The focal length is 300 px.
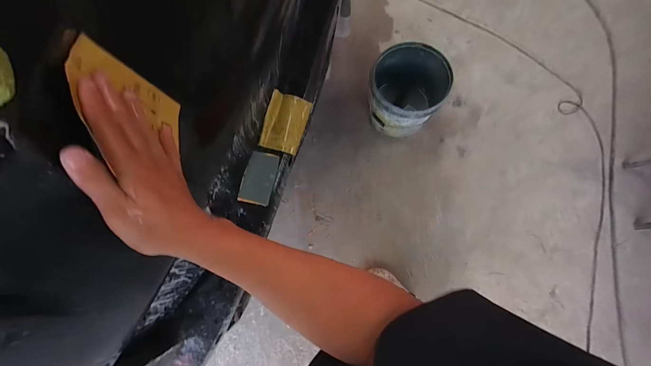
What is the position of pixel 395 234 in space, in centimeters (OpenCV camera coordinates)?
(30.9, 22.6, 130.6)

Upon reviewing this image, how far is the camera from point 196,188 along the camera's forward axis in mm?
431

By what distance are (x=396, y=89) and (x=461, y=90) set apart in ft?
1.270

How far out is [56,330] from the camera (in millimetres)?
275

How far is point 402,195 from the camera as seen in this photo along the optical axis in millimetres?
1334

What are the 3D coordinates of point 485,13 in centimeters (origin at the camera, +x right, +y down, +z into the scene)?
(78.3, -83.2, 145.9)

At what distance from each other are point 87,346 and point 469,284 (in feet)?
4.030

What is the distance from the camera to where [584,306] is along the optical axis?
118.8cm

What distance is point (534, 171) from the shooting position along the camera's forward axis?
127.6cm

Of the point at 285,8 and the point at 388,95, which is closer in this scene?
the point at 285,8

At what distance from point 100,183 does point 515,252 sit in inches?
55.91

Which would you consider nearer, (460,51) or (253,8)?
(253,8)

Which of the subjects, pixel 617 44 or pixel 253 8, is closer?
pixel 253 8

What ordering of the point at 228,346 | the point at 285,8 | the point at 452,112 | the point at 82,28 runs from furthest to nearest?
the point at 452,112 → the point at 228,346 → the point at 285,8 → the point at 82,28

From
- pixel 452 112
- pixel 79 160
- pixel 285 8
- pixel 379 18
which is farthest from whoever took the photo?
pixel 379 18

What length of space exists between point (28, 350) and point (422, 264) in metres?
1.208

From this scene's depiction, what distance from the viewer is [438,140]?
135.7 cm

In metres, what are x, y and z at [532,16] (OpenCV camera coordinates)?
(1.005, -0.810, 1.444)

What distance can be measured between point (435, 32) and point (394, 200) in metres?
0.898

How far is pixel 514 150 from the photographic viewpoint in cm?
130.0

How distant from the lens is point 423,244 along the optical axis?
49.94 inches

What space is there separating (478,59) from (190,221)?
4.960 feet

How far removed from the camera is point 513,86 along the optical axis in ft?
4.303
